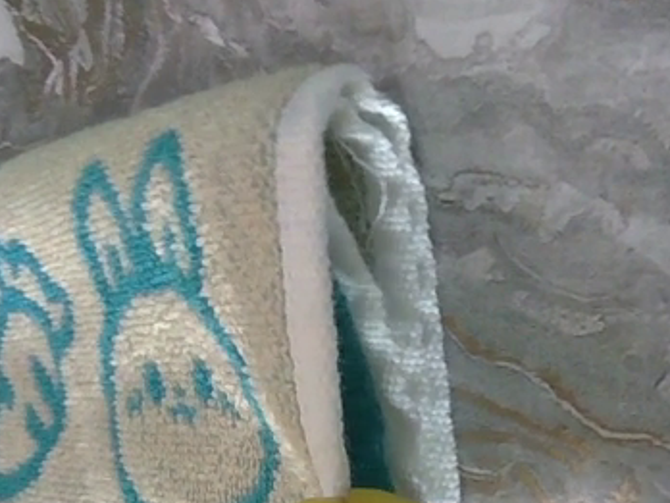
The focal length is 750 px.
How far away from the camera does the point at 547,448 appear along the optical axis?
0.358 feet

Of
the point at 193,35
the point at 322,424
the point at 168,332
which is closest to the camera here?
the point at 322,424

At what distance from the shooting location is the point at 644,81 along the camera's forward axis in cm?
9.4

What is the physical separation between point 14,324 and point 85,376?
0.029m

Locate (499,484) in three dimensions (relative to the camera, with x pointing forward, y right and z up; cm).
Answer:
(11.5, 2.5, -3.6)

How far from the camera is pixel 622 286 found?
3.90 inches

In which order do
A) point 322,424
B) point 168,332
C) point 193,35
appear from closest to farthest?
point 322,424
point 168,332
point 193,35

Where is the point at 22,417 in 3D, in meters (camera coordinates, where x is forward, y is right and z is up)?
(0.159, -0.066, -0.035)

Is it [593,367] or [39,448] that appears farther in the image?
[39,448]

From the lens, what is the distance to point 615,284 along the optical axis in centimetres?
10.0

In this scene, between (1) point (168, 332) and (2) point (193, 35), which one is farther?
(2) point (193, 35)

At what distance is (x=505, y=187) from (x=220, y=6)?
2.56 inches

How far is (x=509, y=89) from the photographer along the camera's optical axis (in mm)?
105

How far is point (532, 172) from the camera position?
10.5cm

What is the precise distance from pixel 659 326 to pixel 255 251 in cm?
5.4

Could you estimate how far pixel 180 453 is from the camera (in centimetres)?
12.2

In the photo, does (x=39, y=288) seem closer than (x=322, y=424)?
No

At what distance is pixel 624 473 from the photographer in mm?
102

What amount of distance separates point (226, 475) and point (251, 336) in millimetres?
24

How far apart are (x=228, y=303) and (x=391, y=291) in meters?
0.024

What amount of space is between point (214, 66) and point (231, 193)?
4.4 centimetres

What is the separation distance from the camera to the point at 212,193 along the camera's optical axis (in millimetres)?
108

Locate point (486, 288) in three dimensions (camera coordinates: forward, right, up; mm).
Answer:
(112, 22, -5)
